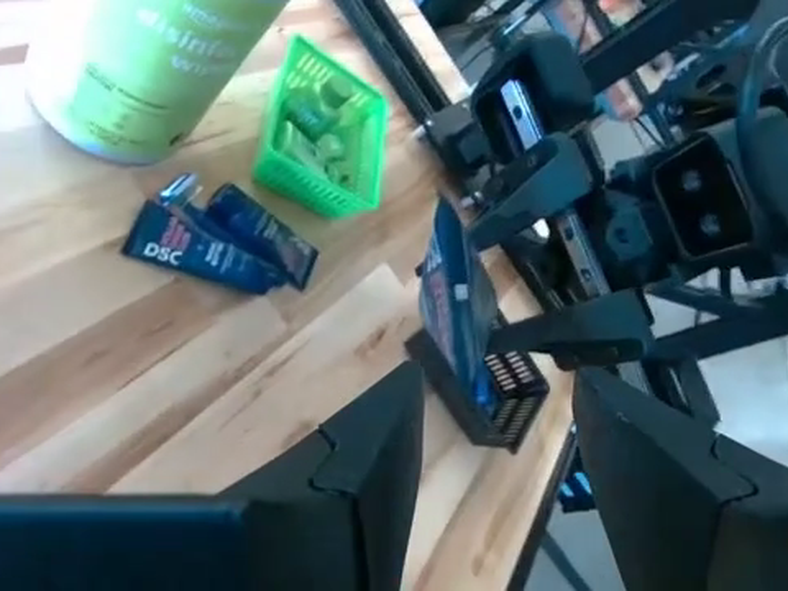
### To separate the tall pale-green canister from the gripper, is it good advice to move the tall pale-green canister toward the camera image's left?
yes

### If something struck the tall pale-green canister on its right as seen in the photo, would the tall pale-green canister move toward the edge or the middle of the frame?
the edge

